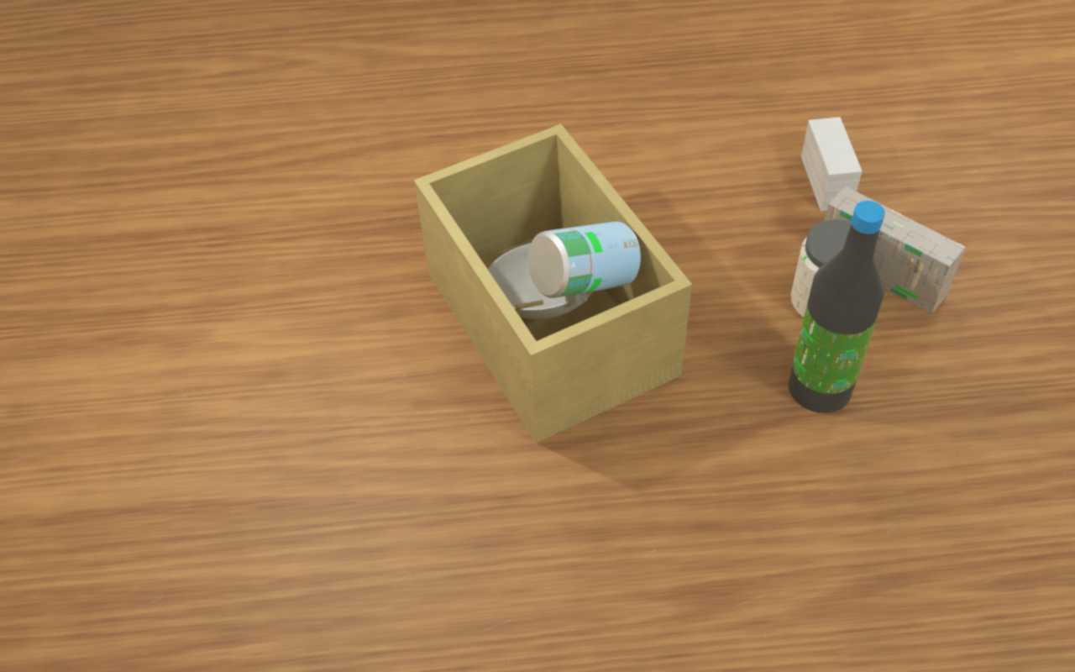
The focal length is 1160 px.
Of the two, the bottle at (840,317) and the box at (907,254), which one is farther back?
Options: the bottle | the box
the box
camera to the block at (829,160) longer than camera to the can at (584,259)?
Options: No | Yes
Yes
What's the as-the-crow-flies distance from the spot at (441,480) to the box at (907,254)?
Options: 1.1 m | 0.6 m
0.6 m
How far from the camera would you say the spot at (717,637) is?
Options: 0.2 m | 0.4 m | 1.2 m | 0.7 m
1.2 m
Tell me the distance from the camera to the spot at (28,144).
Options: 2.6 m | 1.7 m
1.7 m
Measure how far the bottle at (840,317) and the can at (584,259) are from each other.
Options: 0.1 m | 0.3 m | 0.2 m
0.3 m
